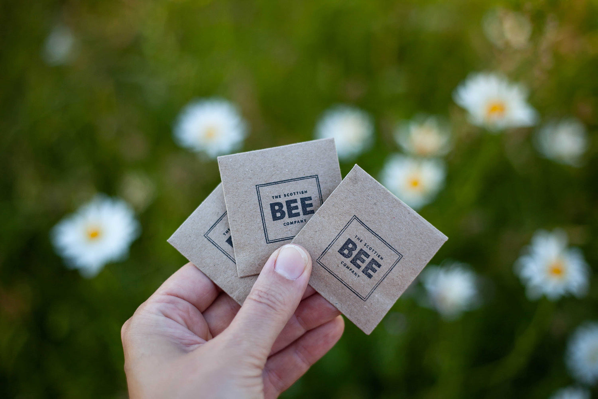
I need to know which of the kraft paper packet located at x=366, y=249 and the spot at pixel x=44, y=156 is farther from the camera. Answer in JSON.
=> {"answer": "spot at pixel x=44, y=156"}
Estimate how far from the lens the white daisy located at x=95, y=234 is. Measure in centimeters. Answer in JSON.
=> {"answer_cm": 31.6}
what's the gap in depth from the spot at pixel x=345, y=151 to the spot at pixel x=396, y=20
Measure in centimeters. Answer in JSON.
=> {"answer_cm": 6.0}
i need the depth for the spot at pixel x=203, y=6
Measure in centimeters. Answer in JSON.
=> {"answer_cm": 42.9}
Estimate, in the real 3D scene, the distance from the spot at pixel x=396, y=20 to the kraft paper packet located at x=366, y=249. Measure in centimeters. Answer in JSON.
=> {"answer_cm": 24.3}
